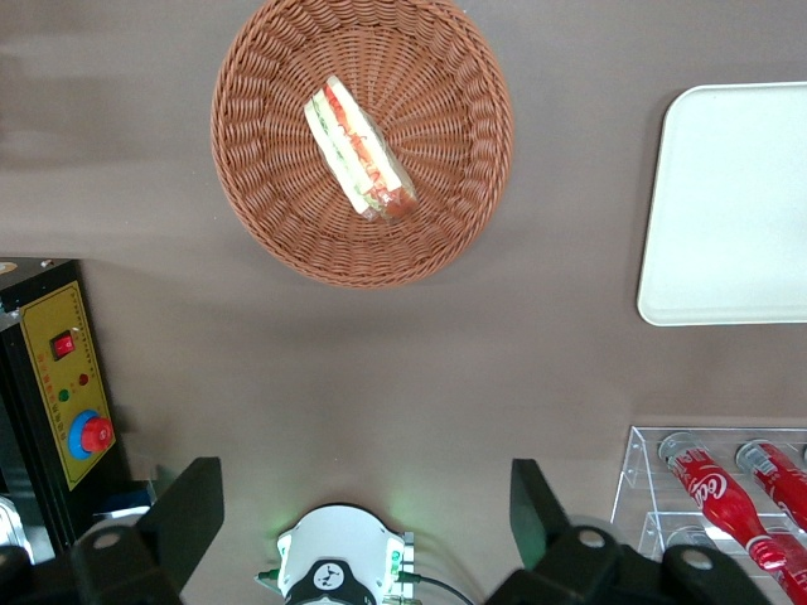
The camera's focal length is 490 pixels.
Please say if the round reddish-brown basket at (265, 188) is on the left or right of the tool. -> left
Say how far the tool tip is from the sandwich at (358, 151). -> 13.1 inches
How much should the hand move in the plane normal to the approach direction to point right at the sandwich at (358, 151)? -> left 1.1 inches, up 5.7 inches
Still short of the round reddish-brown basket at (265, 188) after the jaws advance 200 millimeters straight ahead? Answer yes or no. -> yes
